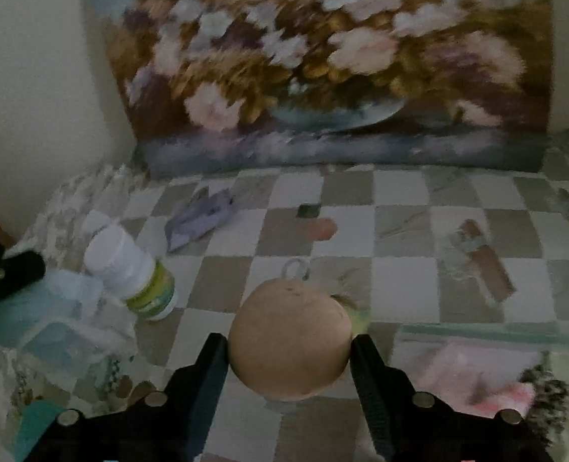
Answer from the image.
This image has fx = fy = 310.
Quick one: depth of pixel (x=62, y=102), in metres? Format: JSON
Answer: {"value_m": 0.499}
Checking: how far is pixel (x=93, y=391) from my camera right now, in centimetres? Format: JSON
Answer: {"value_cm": 26.1}
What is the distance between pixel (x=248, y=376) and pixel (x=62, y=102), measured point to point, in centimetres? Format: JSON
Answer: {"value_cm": 69.6}
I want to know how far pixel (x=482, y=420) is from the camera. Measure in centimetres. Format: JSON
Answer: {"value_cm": 6.5}
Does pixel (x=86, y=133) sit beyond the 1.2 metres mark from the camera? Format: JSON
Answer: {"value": false}
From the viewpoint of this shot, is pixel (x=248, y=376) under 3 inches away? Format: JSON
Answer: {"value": false}
